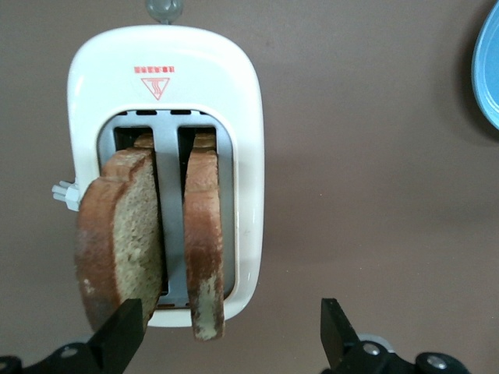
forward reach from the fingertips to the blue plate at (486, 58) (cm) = 18.9
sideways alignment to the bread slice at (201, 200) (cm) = left 1.5
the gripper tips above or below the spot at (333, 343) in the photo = above
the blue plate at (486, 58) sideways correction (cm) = right 27.1
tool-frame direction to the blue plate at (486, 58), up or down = up
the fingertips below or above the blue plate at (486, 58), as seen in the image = below
